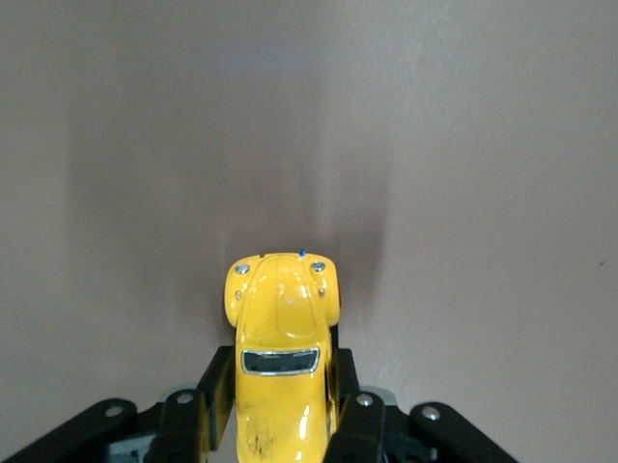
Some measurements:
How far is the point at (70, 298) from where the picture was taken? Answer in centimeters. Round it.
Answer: 17 cm
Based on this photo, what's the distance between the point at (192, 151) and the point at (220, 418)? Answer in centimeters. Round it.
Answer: 11 cm
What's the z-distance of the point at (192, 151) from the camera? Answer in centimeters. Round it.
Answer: 16 cm
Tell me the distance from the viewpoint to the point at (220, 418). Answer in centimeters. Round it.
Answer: 13 cm
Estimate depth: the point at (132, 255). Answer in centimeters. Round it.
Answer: 17 cm
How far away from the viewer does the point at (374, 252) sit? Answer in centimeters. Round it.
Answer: 17 cm
